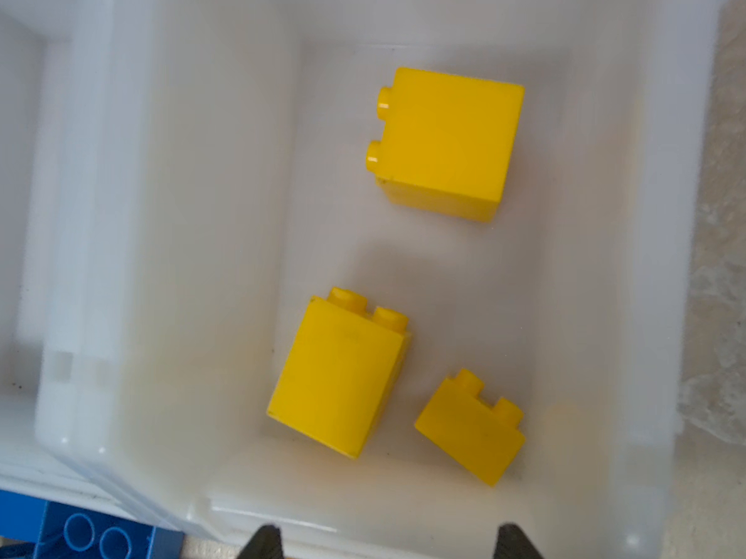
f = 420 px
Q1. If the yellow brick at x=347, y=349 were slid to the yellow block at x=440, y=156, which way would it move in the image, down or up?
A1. Up.

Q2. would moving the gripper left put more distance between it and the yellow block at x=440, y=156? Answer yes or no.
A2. Yes.

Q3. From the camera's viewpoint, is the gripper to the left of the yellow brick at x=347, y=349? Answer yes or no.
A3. No.

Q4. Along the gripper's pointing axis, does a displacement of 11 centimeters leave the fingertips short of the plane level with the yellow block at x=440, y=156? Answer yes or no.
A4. No.

